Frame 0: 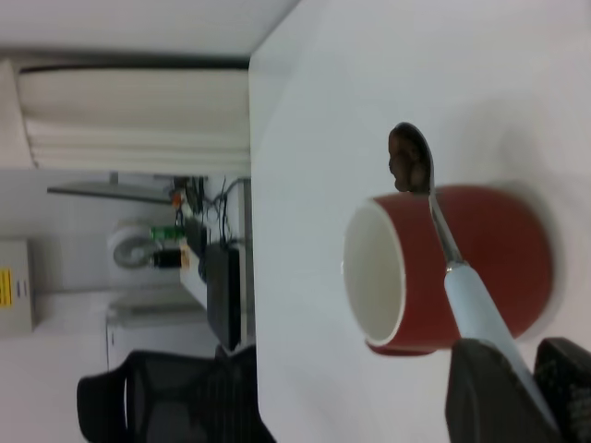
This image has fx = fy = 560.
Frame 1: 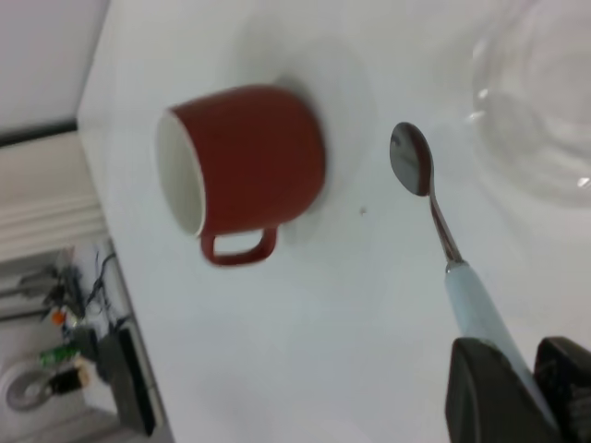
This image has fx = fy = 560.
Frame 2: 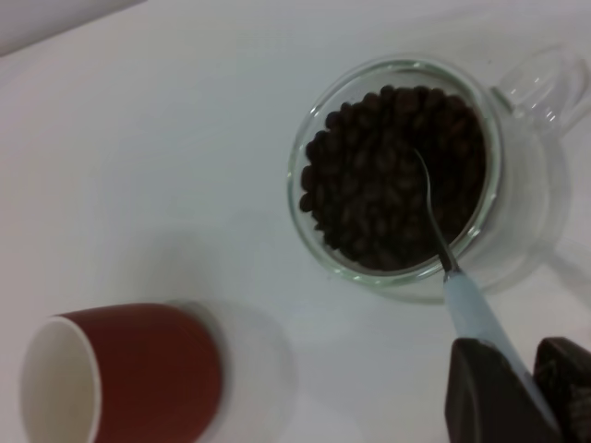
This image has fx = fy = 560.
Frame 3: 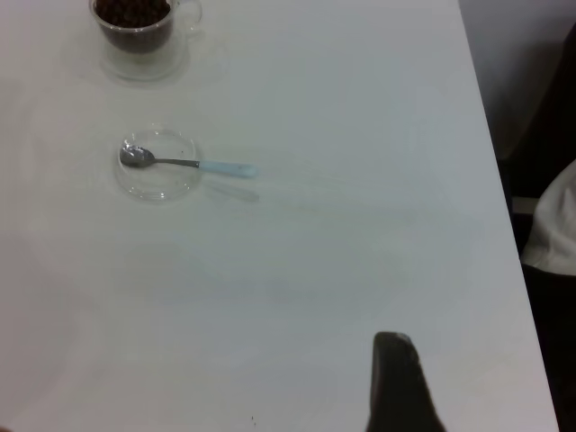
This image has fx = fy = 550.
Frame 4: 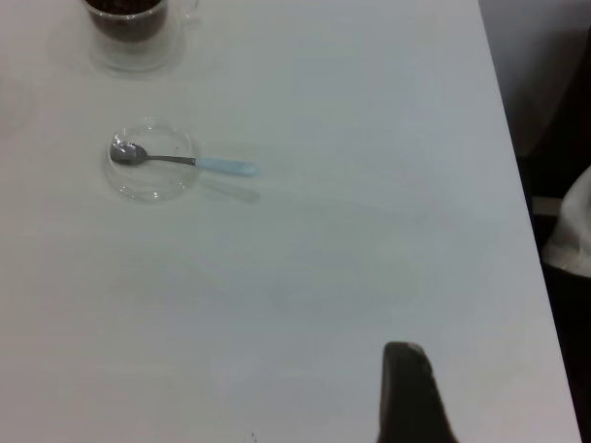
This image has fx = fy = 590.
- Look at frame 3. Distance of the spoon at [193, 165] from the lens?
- 0.6 metres
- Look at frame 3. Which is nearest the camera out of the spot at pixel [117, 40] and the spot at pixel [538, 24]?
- the spot at pixel [117, 40]
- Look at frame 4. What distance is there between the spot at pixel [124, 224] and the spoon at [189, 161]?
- 0.1 metres
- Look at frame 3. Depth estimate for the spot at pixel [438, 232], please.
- 0.5 metres
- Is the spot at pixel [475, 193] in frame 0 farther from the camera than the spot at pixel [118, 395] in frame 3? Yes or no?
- no
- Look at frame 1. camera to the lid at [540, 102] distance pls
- 0.2 metres
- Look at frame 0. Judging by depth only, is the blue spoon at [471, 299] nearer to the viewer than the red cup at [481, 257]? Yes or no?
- yes
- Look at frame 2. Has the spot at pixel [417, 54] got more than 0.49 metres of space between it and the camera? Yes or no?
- no
